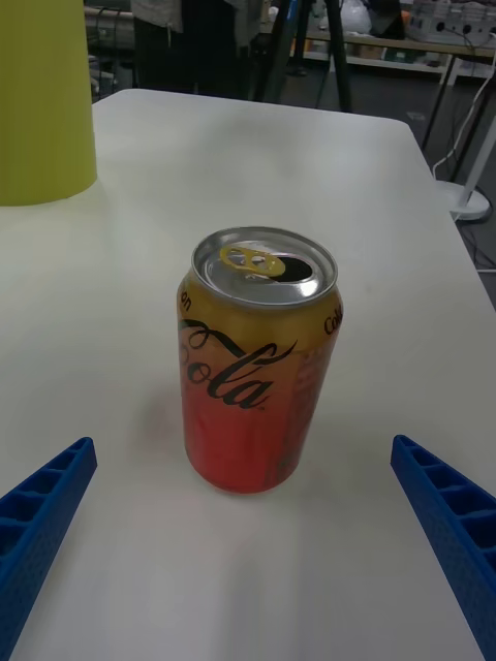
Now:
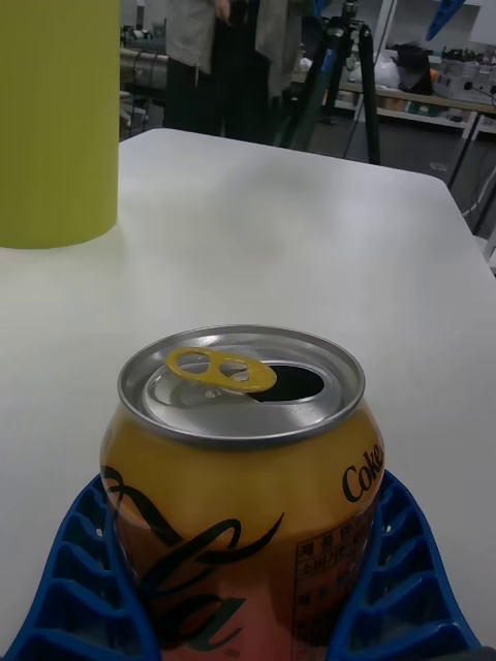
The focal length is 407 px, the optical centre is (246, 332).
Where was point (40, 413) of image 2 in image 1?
[53, 334]
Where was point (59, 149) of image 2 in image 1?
[39, 107]
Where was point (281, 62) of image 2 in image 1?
[247, 12]
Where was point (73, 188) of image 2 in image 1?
[56, 145]
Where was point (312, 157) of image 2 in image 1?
[282, 108]
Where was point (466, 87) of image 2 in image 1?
[439, 28]
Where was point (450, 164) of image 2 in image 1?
[427, 112]
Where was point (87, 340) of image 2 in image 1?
[84, 277]
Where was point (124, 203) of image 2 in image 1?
[103, 162]
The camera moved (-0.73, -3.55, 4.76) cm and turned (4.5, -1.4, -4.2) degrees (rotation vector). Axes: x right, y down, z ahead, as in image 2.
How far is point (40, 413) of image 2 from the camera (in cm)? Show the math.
Same point in image 1: (53, 334)
Lens distortion: small
Corrected for the turn = (53, 334) rotated by (-4.5, 1.4, 4.2) degrees = (64, 352)
Shift in y = 352 − 413 = -61 px
Pixels from centre = 352 − 332 = 20 px
Depth = (focal length × move down − pixels from centre × move ahead) / shift = (407 × (-3.55) − 20 × 4.76) / (-61) = (-1444.85 − 95.2) / (-61) = -1540.05 / (-61) = 25.2 cm
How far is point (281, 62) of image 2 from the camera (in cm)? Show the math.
Same point in image 1: (247, 12)
Lens distortion: small
Corrected for the turn = (247, 12) rotated by (-4.5, 1.4, 4.2) degrees = (278, 62)
Shift in x = 278 − 281 = -3 px, too small to triangulate
Estimated depth ≈ 134.7 cm
